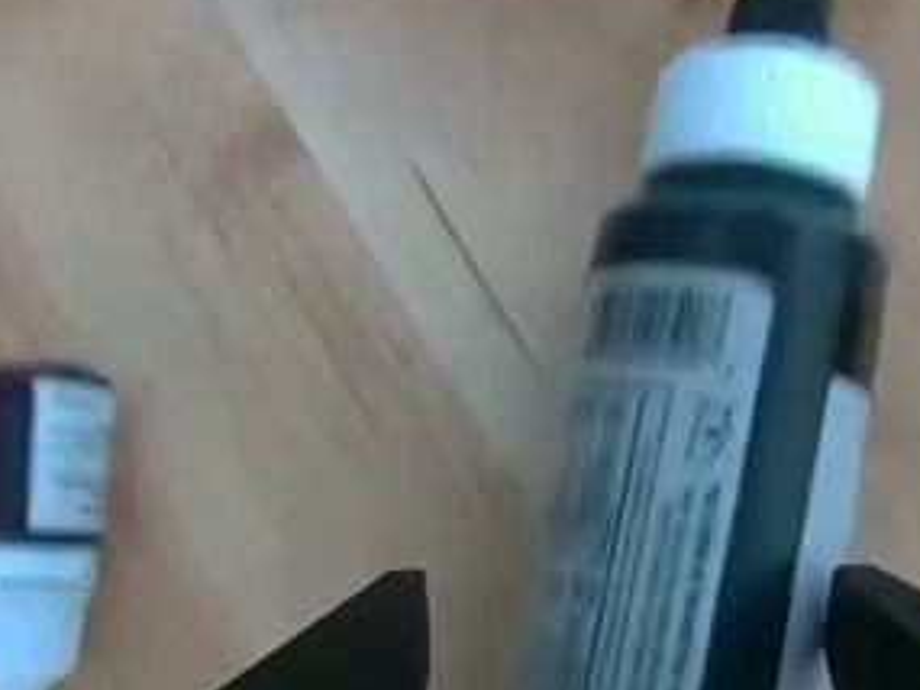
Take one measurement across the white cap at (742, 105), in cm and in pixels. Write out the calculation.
Actual size ≈ 2.6 cm
Edges: (656, 93), (876, 126)
Size in the image = sqrt((876 - 656)^2 + (126 - 93)^2) = 222 px
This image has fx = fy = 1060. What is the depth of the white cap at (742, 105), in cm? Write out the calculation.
Depth = focal length * actual size / size in the image = 1060 * 2.6 / 222 = 12.4 cm
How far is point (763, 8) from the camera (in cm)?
12.7
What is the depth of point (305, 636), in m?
0.088
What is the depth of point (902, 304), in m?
0.142
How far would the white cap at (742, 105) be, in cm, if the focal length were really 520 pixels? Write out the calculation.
Depth = focal length * actual size / size in the image = 520 * 2.6 / 222 = 6.1 cm
